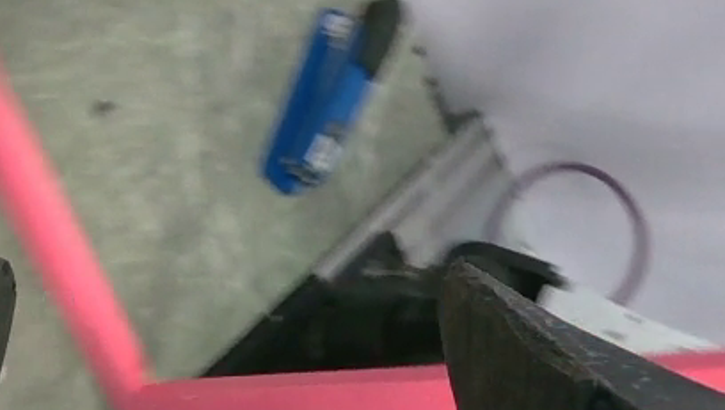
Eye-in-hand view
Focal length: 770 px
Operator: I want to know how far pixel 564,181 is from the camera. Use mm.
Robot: About 703 mm from the camera.
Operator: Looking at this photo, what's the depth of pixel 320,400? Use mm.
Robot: It's about 335 mm away.
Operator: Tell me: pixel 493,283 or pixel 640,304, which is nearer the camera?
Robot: Pretty sure it's pixel 493,283.
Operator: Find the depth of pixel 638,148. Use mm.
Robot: Somewhere near 655 mm.
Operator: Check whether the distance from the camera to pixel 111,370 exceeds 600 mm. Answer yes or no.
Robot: no
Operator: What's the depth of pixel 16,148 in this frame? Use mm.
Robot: 341 mm, roughly.
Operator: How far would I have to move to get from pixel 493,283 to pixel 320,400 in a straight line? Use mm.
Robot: 220 mm or so.
